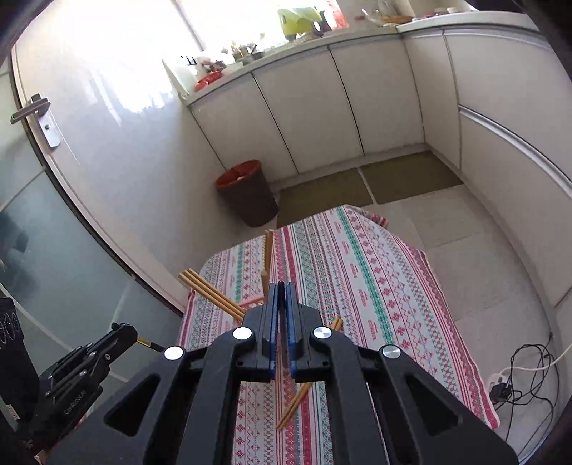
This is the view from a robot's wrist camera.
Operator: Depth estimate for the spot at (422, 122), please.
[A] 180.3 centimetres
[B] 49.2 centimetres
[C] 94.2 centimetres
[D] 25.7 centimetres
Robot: [C]
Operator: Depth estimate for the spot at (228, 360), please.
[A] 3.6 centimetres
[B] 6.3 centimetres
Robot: [B]
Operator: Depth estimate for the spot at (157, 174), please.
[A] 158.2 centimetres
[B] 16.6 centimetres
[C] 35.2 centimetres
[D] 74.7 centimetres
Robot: [D]
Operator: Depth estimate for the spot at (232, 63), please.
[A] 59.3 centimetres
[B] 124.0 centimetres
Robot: [B]
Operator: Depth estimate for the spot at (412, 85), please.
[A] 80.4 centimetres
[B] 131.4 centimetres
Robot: [A]
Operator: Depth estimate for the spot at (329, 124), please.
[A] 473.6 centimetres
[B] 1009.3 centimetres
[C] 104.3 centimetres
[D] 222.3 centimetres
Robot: [C]
